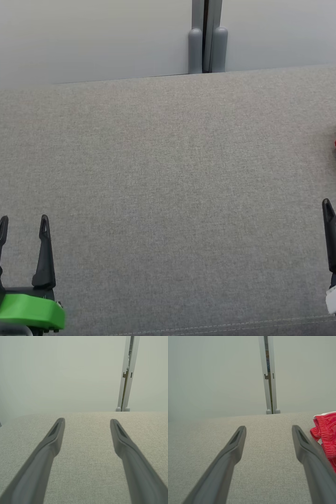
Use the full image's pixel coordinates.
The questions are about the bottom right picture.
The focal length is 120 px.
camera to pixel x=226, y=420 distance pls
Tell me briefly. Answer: The camera is separated from pixel x=226, y=420 by 53.8 centimetres.
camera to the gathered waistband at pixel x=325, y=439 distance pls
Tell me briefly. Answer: The camera is separated from the gathered waistband at pixel x=325, y=439 by 23.9 centimetres.
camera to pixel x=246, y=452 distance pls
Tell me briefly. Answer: The camera is separated from pixel x=246, y=452 by 31.8 centimetres.
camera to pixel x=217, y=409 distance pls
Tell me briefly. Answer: The camera is separated from pixel x=217, y=409 by 99.0 centimetres.
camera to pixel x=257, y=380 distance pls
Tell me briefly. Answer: The camera is separated from pixel x=257, y=380 by 82.1 centimetres.
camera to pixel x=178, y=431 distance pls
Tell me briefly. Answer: The camera is separated from pixel x=178, y=431 by 50.9 centimetres.
